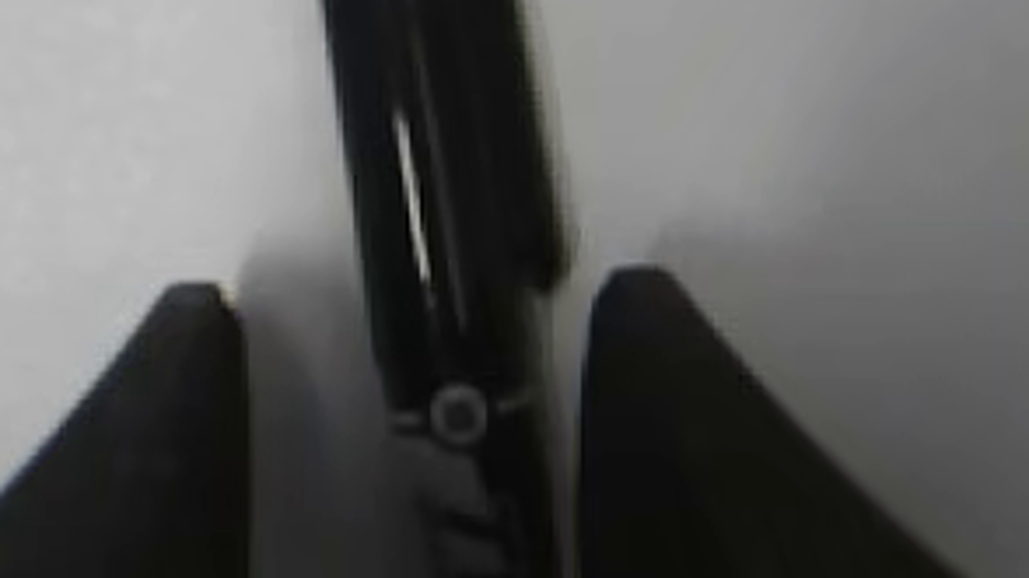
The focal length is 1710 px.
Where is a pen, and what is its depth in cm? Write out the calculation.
Location: (456, 222)
Endpoints: (374, 349), (533, 323)
Size in the image = sqrt((533 - 374)^2 + (349 - 323)^2) = 161 px
True size ≈ 1.1 cm
Depth = focal length * true size / size in the image = 1710 * 1.1 / 161 = 11.7 cm
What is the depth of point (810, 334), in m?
0.124
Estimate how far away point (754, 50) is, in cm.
12.5
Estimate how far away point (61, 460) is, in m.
0.093
